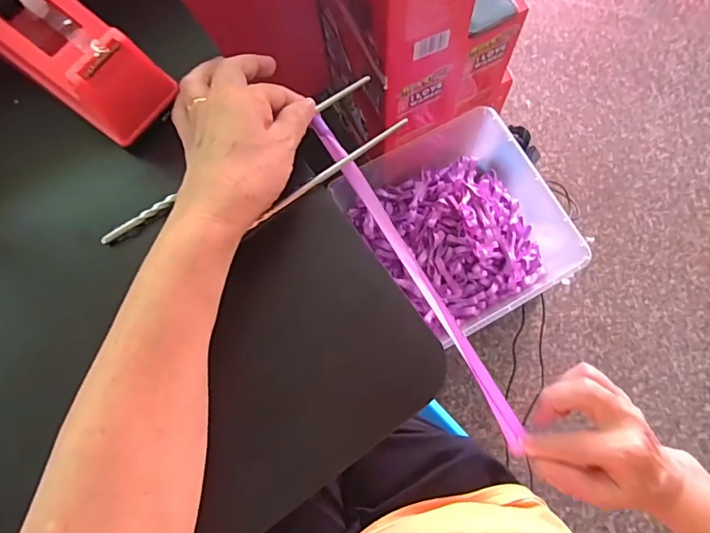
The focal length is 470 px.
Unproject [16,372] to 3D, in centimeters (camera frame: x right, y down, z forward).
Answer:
(-23.8, 7.5, 35.2)

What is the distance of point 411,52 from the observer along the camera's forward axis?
0.517 metres

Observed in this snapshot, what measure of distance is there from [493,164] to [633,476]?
591 mm

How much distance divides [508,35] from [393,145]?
222 mm

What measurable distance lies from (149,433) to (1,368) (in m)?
0.163

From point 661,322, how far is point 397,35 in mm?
964

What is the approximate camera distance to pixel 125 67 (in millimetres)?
315

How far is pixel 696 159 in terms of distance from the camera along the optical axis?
116.0cm

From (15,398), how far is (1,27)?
0.246 metres

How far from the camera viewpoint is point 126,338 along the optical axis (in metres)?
0.255

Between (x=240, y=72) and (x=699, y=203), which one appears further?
(x=699, y=203)

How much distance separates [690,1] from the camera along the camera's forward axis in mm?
1297

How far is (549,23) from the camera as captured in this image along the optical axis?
1.296 m

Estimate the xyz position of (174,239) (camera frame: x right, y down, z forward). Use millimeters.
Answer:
(-100, -15, 272)

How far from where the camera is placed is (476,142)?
79.9 cm

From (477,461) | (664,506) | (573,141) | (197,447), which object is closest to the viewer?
(197,447)

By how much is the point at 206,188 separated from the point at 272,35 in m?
0.329

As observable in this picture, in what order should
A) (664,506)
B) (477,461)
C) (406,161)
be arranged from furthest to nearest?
(406,161)
(477,461)
(664,506)

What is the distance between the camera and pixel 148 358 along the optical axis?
0.254 m

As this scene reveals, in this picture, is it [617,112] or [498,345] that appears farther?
[617,112]

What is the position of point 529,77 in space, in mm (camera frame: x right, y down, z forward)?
(477, -517, 1252)

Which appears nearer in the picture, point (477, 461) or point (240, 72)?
point (240, 72)

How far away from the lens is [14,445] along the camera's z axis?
0.339 m
